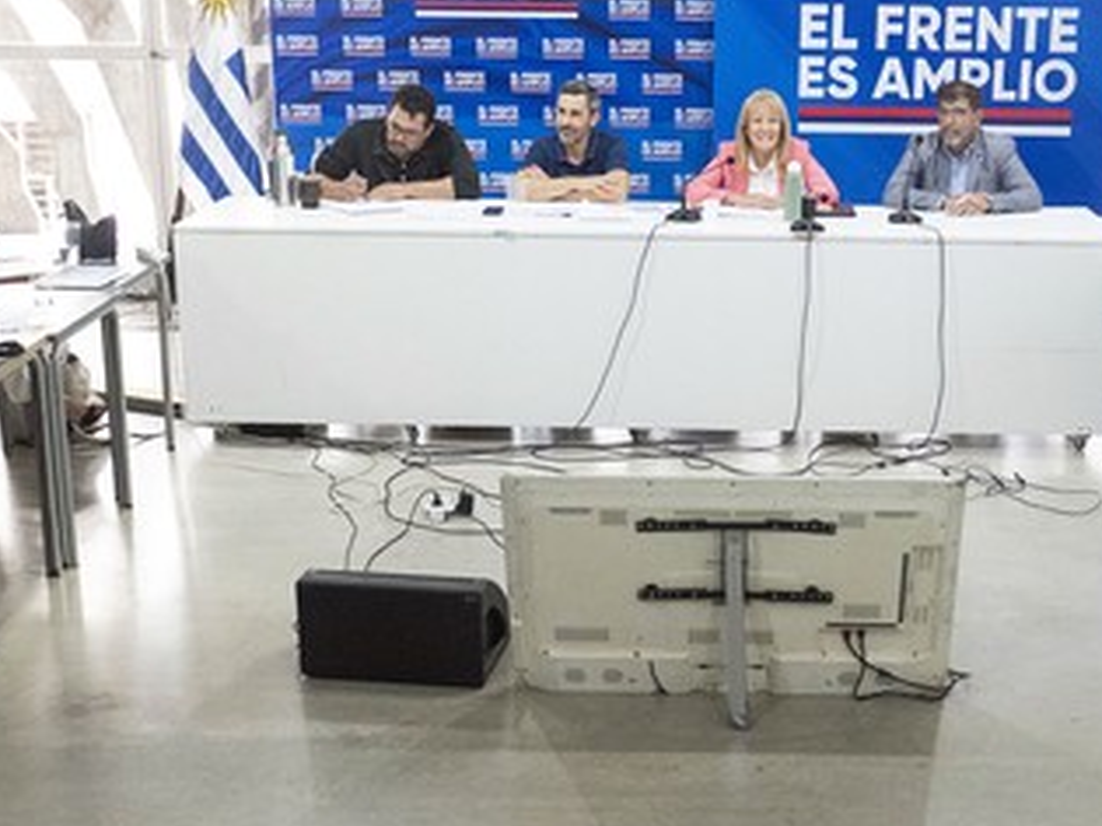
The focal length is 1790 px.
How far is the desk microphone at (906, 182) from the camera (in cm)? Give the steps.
Edge pixels: (914, 134), (903, 221)
Physical size parallel to the image plane ≈ 33.7 cm
Size in the image = √((914 - 903)² + (221 - 134)²) = 88 px
Distance from the camera = focal length · physical size / size in the image = 1790 · 33.7 / 88 = 685.5 cm
